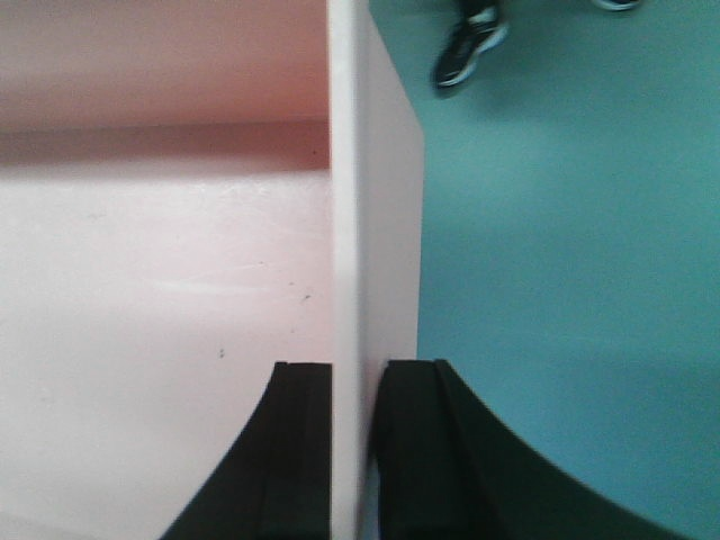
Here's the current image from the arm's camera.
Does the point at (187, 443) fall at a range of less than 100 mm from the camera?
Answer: No
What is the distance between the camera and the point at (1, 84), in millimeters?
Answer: 200
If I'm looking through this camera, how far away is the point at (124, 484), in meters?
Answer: 0.209
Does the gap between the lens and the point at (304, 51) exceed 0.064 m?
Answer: Yes
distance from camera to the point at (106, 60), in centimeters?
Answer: 17.7
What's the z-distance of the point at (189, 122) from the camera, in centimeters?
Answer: 20.6
